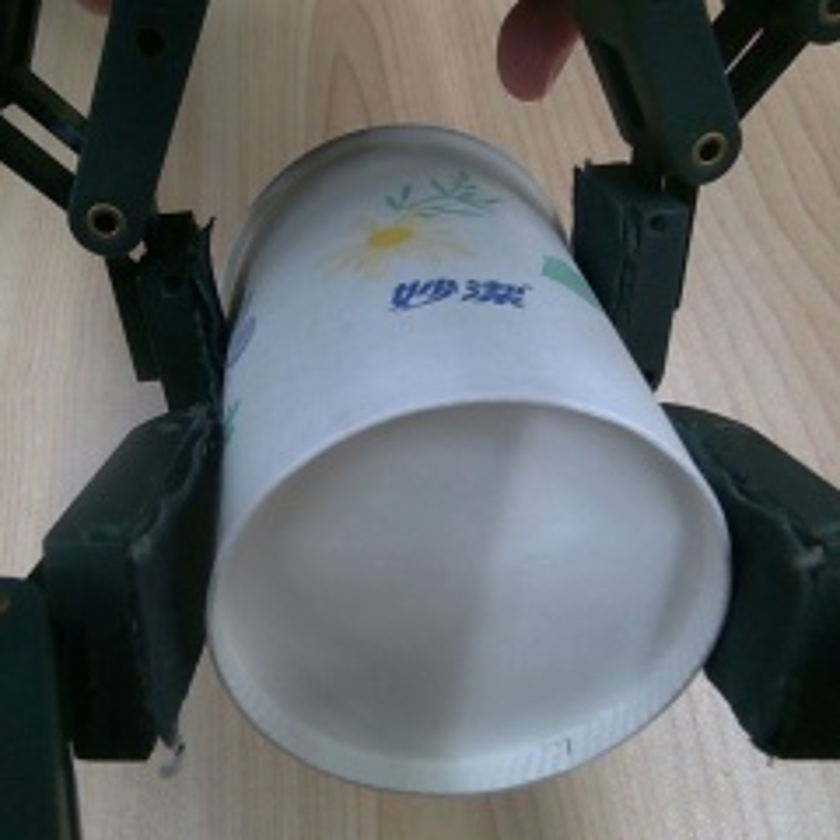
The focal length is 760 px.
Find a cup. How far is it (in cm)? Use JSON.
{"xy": [470, 586], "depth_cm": 7.2}
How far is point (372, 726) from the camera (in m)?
0.078
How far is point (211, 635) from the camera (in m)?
0.072
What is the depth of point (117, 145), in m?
0.096
